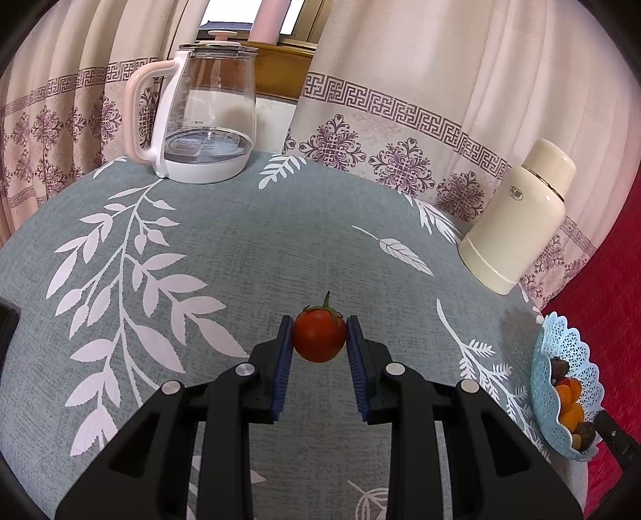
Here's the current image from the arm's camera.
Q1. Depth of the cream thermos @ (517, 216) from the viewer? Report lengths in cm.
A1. 25.8cm

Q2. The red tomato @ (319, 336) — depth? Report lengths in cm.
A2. 11.0cm

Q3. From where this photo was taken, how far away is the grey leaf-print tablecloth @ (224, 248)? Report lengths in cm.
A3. 20.9cm

